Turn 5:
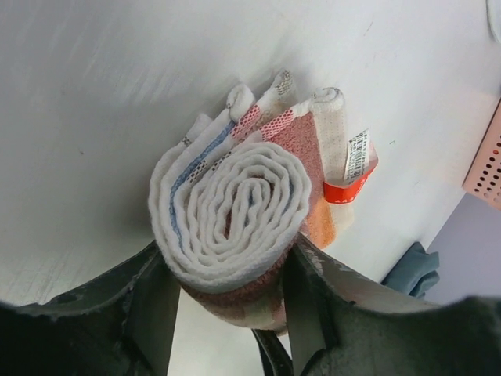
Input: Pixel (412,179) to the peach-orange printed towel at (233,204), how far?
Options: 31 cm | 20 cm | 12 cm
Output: 31 cm
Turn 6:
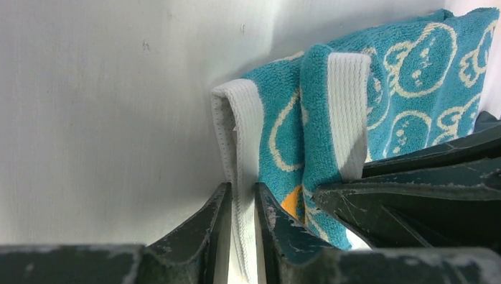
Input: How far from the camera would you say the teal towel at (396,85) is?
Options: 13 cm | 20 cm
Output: 20 cm
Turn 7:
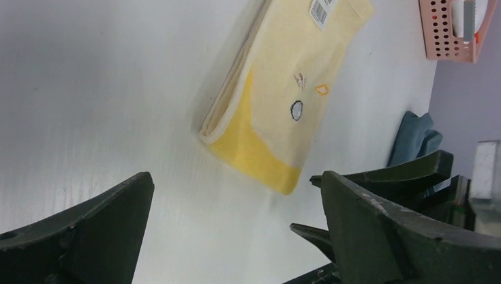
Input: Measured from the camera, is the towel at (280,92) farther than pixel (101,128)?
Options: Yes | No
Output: Yes
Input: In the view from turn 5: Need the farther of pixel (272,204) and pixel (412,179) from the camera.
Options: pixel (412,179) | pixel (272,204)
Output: pixel (412,179)
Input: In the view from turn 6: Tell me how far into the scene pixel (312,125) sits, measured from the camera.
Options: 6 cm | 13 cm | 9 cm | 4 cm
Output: 13 cm
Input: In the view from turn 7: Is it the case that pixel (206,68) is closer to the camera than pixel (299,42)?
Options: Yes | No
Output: Yes
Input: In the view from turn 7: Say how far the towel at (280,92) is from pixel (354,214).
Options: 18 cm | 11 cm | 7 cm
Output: 18 cm
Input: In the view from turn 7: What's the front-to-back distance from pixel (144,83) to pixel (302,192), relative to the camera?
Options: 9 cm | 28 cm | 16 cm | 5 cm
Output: 16 cm
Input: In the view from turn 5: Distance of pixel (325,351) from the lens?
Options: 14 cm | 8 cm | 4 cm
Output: 8 cm
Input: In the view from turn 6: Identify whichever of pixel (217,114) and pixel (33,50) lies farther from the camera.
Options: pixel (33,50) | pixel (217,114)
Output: pixel (217,114)
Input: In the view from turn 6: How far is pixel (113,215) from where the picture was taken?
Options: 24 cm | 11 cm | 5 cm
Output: 11 cm
